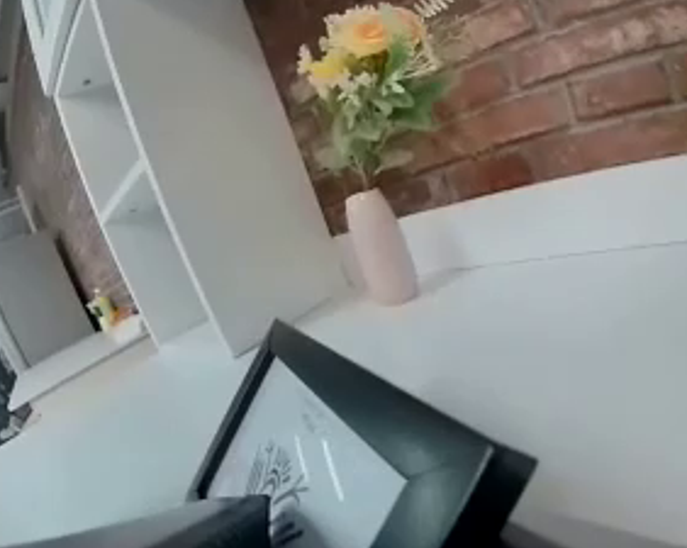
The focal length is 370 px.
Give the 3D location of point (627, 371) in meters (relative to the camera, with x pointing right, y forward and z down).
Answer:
(0.156, 0.167, 0.050)

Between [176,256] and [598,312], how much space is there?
2.057 feet

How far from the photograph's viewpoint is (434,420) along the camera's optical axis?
0.083m

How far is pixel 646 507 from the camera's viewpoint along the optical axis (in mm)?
96

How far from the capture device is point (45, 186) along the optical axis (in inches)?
74.36

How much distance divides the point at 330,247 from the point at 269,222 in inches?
4.22

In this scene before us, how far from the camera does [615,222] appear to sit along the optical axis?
1.016 feet

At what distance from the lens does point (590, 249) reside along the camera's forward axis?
1.091ft

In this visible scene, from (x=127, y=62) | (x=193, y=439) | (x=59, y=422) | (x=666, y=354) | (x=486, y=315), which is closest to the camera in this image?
(x=666, y=354)

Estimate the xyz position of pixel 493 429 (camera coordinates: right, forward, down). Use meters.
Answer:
(0.077, 0.169, 0.079)

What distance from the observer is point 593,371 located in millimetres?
178

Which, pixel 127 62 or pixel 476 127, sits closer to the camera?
pixel 127 62

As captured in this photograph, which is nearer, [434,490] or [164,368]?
[434,490]

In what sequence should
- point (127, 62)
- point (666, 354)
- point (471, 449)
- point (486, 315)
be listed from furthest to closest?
point (127, 62) → point (486, 315) → point (666, 354) → point (471, 449)

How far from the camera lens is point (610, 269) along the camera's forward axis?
0.932 ft

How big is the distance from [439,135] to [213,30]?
1.094ft

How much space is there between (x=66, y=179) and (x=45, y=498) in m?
1.830

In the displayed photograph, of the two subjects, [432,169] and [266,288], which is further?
[432,169]

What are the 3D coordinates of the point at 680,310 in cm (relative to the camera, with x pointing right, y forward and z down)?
(22.4, 19.2, 1.9)

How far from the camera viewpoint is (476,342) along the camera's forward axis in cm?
25.9

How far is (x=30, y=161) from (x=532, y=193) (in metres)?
2.839

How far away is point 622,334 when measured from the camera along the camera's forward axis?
0.644 ft

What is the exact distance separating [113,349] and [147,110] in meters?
0.929
